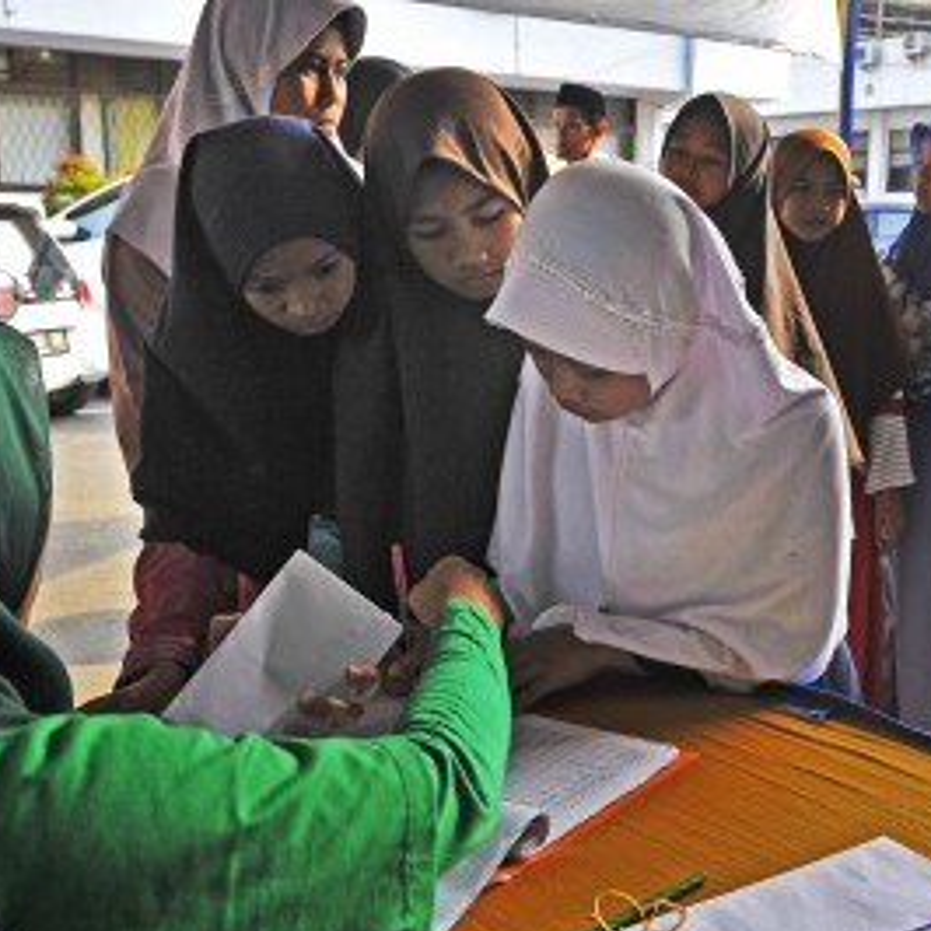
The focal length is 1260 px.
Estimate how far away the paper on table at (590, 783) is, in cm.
119.2
